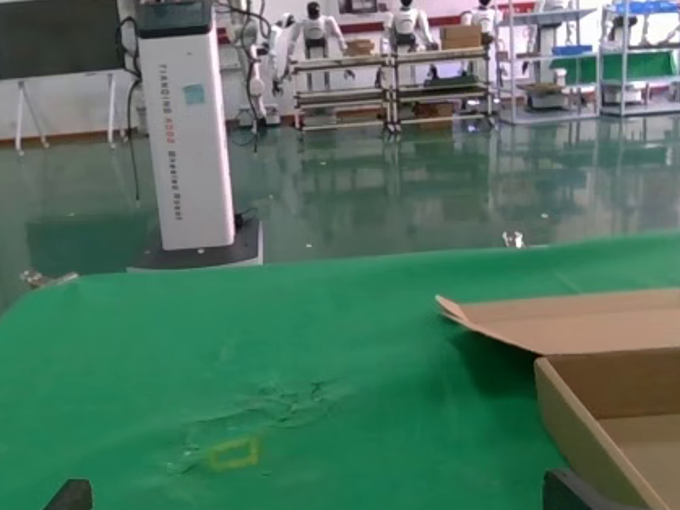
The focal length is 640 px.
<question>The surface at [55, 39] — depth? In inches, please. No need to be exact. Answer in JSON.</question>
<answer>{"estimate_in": 243}</answer>
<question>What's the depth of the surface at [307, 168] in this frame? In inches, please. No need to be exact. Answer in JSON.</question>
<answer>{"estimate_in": 191}</answer>
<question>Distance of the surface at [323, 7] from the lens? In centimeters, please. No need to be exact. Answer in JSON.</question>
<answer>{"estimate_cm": 655}</answer>
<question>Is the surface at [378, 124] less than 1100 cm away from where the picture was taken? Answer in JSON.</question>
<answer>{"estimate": true}</answer>
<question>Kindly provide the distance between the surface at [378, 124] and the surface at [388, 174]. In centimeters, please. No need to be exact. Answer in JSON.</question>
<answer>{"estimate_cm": 164}</answer>
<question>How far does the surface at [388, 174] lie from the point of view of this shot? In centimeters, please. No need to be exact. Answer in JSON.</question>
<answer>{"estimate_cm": 452}</answer>
